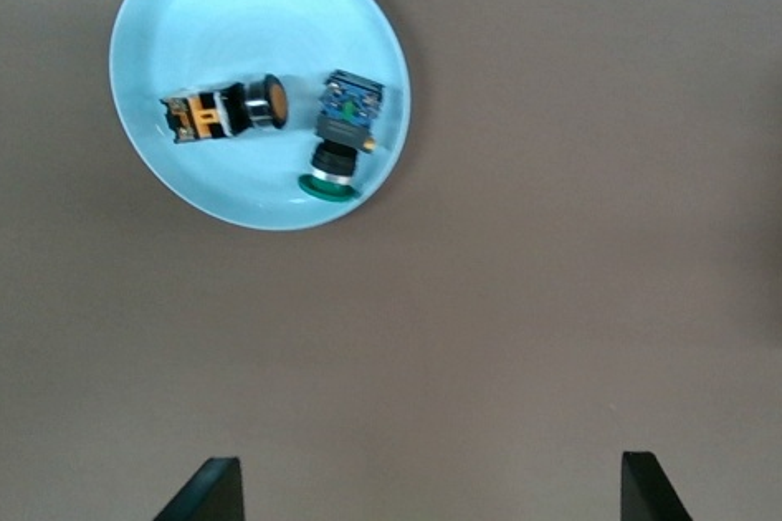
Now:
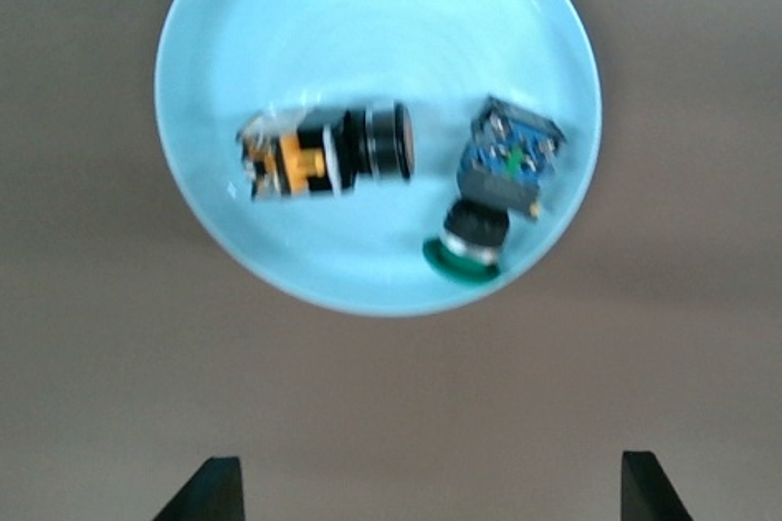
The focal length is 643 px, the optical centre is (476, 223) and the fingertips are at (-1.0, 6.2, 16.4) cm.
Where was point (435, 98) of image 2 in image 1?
[300, 73]
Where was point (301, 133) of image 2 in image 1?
[201, 95]
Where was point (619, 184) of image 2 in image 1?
[438, 132]
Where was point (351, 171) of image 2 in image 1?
[239, 122]
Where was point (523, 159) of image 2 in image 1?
[354, 109]
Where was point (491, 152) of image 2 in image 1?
[331, 105]
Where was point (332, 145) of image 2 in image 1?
[221, 102]
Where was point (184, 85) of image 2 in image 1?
[131, 73]
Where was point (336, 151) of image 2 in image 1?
[225, 106]
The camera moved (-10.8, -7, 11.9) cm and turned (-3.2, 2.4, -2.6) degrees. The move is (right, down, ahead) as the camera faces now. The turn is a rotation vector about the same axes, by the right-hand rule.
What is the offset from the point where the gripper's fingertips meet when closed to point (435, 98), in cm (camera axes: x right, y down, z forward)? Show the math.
In image 1: (300, 73)
Lens distortion: small
Corrected for the turn = (300, 73) rotated by (3.2, -2.4, 2.6) degrees = (276, 24)
Parallax in x = 276 − 435 = -159 px
Pixels from centre = 276 − 476 = -200 px
Depth = (focal length × move right − pixels from centre × move ahead) / parallax = (643 × (-10.8) − (-200) × 11.9) / (-159) = (-6944.4 − (-2380)) / (-159) = -4564.4 / (-159) = 28.7 cm
Right of the camera = (x − centre x) × depth / focal length = (435 − 476) × 28.7 / 643 = -1.8 cm
Down from the camera = (y − centre y) × depth / focal length = (98 − 223) × 28.7 / 643 = -5.6 cm
Offset = (right, down, depth) − fingertips = (-1.8, -5.6, 28.7) − (-1.0, 6.2, 16.4) = (-0.8, -11.8, 12.3) cm
Between the fingers? no
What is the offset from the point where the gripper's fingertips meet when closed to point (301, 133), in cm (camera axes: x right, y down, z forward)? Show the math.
In image 1: (201, 95)
Lens distortion: small
Corrected for the turn = (201, 95) rotated by (3.2, -2.4, 2.6) degrees = (172, 41)
Parallax in x = 172 − 301 = -129 px
Pixels from centre = 172 − 476 = -304 px
Depth = (focal length × move right − pixels from centre × move ahead) / parallax = (643 × (-10.8) − (-304) × 11.9) / (-129) = (-6944.4 − (-3617.6)) / (-129) = -3326.8 / (-129) = 25.8 cm
Right of the camera = (x − centre x) × depth / focal length = (301 − 476) × 25.8 / 643 = -7.0 cm
Down from the camera = (y − centre y) × depth / focal length = (133 − 223) × 25.8 / 643 = -3.6 cm
Offset = (right, down, depth) − fingertips = (-7.0, -3.6, 25.8) − (-1.0, 6.2, 16.4) = (-6.0, -9.8, 9.4) cm
Between the fingers? no
